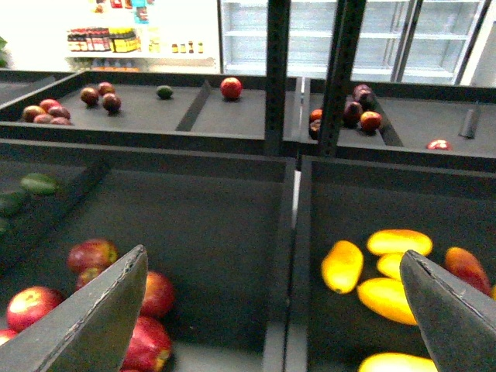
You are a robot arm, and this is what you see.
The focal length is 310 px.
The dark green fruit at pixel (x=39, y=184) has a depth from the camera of 76 cm.
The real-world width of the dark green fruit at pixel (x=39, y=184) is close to 5 cm.
